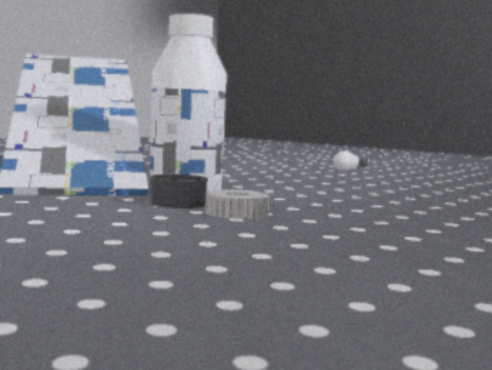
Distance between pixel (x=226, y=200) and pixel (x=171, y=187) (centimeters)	4
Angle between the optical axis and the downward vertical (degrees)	83
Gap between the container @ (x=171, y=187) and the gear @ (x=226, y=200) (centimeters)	1
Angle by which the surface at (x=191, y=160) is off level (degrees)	90
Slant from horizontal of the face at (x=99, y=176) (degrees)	25
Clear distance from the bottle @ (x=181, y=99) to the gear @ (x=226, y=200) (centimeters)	5
